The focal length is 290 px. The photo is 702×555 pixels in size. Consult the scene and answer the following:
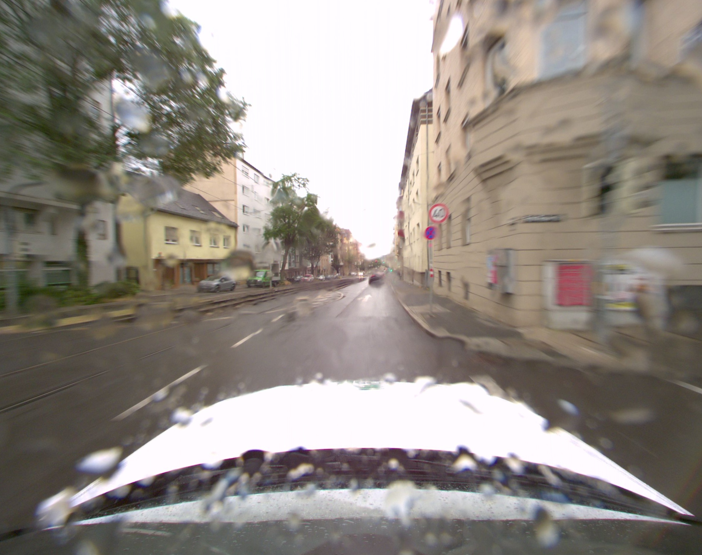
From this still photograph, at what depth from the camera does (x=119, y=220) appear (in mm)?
18863

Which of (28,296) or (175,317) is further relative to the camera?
(28,296)

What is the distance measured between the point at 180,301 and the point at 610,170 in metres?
18.1

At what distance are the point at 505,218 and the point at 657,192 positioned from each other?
3.17 m

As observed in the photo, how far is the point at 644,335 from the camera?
5297 millimetres

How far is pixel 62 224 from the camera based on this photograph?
18.2 meters

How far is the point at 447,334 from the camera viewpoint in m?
6.29

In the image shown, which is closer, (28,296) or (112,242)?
(28,296)

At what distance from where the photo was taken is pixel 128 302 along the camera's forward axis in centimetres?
1742

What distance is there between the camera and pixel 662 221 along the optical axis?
638cm

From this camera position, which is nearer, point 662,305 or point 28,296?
point 662,305

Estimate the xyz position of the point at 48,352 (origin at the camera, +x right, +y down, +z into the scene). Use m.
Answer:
(-5.99, 1.46, 5.88)

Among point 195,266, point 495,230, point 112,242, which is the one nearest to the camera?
point 495,230

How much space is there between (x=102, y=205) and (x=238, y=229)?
1814 cm

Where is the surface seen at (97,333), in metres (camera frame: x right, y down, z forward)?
(-6.52, 1.42, 7.61)

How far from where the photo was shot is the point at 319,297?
17163 mm

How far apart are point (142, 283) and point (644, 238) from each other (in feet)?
101

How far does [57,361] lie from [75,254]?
1445cm

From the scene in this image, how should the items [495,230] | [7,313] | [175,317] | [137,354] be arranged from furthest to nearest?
1. [7,313]
2. [175,317]
3. [495,230]
4. [137,354]

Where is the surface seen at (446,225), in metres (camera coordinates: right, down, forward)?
(4.86, -2.62, 14.61)

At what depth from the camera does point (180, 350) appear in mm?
5941

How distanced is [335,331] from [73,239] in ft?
69.4

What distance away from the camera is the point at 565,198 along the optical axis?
6281mm
